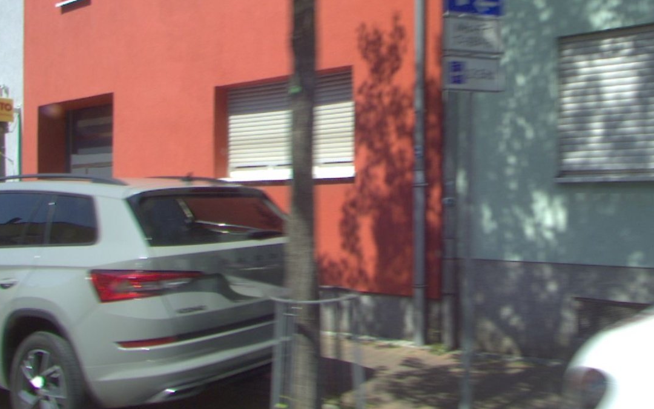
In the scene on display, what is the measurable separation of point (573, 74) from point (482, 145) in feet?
3.47

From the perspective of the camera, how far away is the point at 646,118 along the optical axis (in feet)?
15.5

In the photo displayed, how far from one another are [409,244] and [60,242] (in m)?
3.35

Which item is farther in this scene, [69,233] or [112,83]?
[112,83]

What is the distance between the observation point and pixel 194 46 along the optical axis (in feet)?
27.7

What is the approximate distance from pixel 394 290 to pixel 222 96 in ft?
12.1

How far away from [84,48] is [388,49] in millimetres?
6000

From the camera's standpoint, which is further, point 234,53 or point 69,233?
point 234,53

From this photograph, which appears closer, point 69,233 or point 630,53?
point 69,233

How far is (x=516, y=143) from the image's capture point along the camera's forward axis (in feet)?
18.0

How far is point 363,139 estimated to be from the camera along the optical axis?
657 centimetres

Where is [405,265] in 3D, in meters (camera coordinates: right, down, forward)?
(0.83, 0.62, 6.19)

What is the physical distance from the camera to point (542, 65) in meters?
5.28

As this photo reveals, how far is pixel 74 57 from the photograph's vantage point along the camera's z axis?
10450mm

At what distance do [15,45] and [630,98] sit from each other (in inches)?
437

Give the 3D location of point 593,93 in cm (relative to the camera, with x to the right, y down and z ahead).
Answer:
(238, -96, 502)

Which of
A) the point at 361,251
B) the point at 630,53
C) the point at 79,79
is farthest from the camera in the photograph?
the point at 79,79

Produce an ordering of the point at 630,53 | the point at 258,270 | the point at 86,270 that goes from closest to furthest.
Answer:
1. the point at 86,270
2. the point at 258,270
3. the point at 630,53

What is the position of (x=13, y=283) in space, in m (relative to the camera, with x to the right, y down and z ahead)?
(-1.87, 0.46, 3.97)

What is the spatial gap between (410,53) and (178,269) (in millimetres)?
3551

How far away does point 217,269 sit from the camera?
3.79 meters

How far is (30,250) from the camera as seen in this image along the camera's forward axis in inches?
157

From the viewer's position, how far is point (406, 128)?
6205mm
